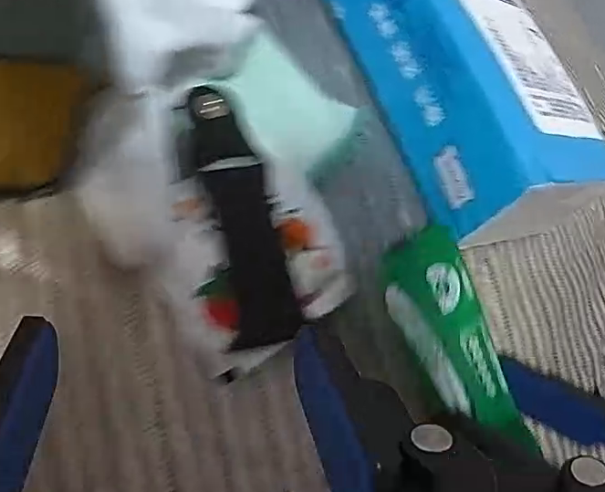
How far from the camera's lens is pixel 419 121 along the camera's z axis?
227 millimetres

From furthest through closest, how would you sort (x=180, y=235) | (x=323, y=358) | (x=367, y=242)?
(x=367, y=242) > (x=180, y=235) > (x=323, y=358)

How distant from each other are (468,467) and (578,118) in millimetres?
193

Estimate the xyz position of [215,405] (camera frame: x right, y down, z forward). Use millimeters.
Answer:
(-24, 47, 158)

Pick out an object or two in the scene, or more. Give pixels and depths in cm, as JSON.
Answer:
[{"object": "packet", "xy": [446, 321], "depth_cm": 19.2}]

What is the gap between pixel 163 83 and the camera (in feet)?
0.547

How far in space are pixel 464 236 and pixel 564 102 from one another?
0.077m

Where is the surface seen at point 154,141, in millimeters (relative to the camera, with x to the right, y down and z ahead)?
(-45, -32, 166)

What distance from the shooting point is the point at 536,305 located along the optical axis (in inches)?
10.04

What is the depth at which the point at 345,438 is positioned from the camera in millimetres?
91

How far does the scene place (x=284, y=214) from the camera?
0.184m

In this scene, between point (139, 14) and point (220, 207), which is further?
point (220, 207)

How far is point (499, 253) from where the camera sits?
0.252 m

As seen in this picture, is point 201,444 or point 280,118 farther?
point 280,118

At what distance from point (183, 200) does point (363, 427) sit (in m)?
0.104

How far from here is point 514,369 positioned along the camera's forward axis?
188 millimetres

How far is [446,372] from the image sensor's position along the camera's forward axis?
0.186 meters

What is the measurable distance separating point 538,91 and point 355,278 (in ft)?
0.353
